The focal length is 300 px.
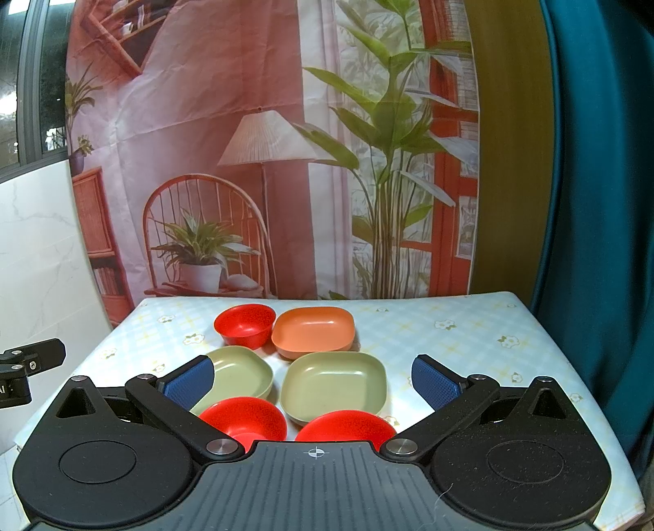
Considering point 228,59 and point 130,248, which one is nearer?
point 228,59

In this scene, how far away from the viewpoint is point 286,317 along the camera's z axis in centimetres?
60.3

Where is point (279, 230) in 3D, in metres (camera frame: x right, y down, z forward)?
(-0.089, -0.136, 0.749)

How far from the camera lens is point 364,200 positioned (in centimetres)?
67.8

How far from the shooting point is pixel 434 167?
0.609 m

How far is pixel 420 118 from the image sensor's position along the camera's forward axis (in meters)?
0.568

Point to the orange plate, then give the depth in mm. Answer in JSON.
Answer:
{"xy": [314, 332], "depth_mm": 593}

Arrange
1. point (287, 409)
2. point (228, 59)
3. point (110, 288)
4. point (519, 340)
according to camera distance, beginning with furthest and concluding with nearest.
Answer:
1. point (110, 288)
2. point (228, 59)
3. point (519, 340)
4. point (287, 409)

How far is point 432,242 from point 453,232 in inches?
2.26

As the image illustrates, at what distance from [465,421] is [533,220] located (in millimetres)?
768

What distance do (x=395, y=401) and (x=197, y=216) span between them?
66.9 centimetres

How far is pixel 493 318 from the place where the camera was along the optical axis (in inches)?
22.51

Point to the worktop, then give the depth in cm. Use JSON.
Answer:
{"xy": [450, 339], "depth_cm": 52.8}

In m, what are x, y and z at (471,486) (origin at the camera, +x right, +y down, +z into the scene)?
(0.028, 0.036, 0.040)

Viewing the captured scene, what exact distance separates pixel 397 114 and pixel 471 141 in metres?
0.177

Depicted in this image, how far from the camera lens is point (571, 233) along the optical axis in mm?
485

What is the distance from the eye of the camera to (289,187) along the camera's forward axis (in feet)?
2.284

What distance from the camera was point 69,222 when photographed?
34.97 inches

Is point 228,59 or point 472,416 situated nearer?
point 472,416
